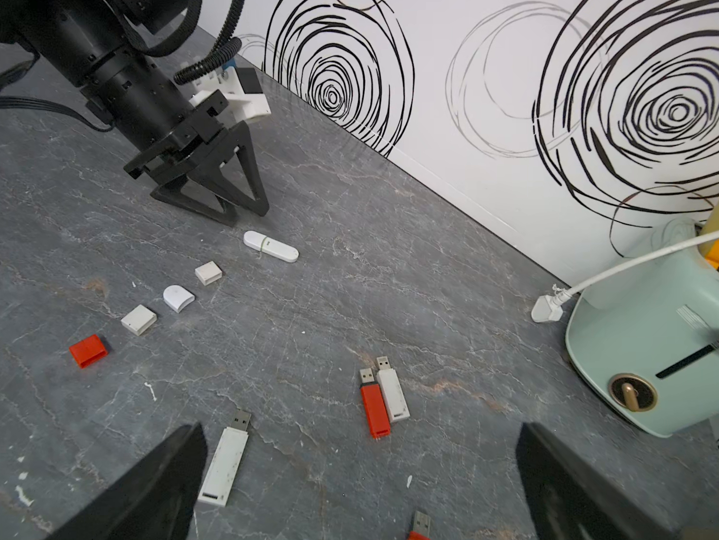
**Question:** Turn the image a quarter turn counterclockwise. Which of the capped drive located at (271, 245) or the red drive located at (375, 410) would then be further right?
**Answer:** the red drive

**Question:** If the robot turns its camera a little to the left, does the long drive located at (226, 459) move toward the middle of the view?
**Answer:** yes

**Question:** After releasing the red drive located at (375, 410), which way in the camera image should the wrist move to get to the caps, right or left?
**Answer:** left

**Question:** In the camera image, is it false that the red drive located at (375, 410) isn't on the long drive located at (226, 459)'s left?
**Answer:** no

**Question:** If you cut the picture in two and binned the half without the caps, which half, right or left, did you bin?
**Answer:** right

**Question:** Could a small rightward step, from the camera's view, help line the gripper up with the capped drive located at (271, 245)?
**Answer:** no

